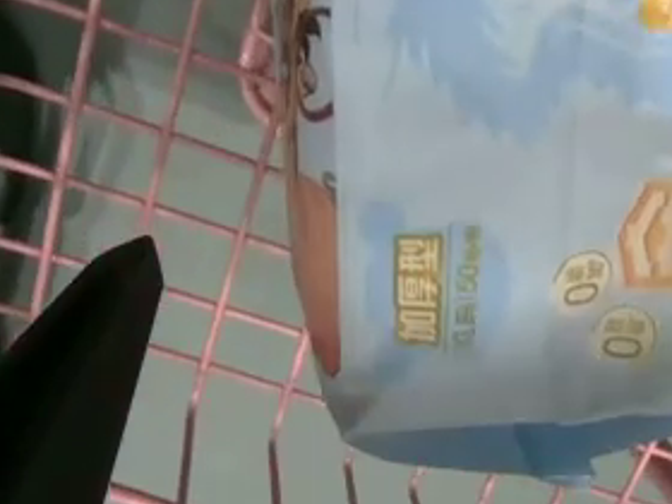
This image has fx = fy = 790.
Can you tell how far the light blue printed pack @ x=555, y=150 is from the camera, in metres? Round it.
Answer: 0.11 m.
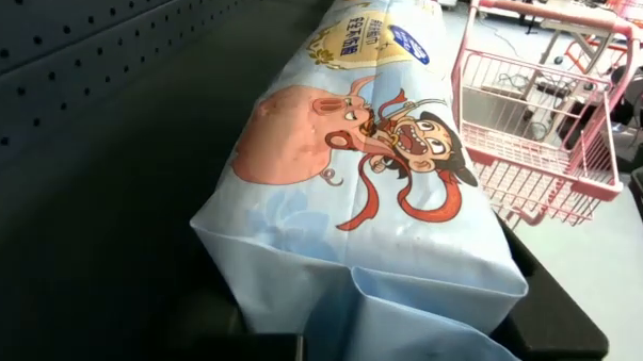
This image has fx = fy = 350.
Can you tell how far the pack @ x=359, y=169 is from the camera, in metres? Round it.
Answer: 0.09 m.
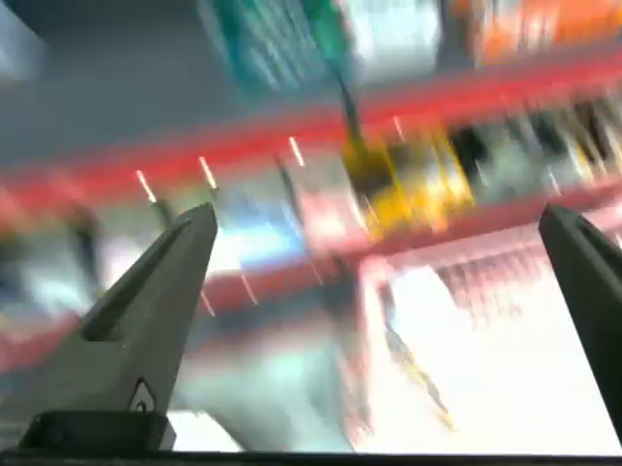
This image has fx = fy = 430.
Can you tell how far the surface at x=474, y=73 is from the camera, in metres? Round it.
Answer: 0.43 m.
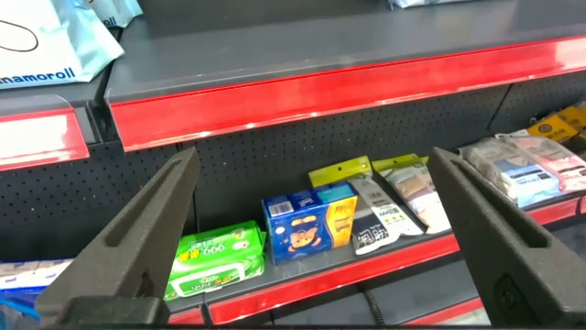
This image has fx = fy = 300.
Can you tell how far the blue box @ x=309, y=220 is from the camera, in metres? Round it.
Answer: 0.52 m.
